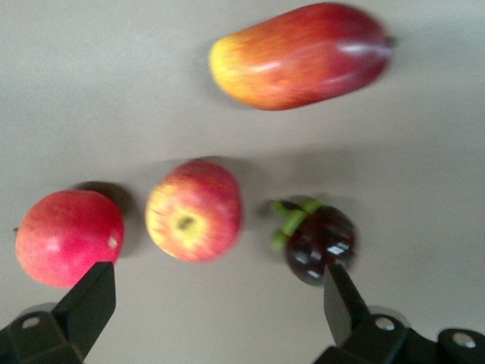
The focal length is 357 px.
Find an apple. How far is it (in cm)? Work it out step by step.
Pixel: (194, 211)
Edge pixels: (160, 249), (234, 176)
Size in pixels = √((234 − 160)² + (249 − 176)²) = 104 px
Actual size ≈ 7.4 cm
Distance = focal length × actual size / size in pixels = 357 × 7.4 / 104 = 25.4 cm
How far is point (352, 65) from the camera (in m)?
0.22
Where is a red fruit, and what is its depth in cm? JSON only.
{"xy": [70, 237], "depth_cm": 25.5}
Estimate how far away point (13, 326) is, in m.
0.10
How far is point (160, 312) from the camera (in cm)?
34.5
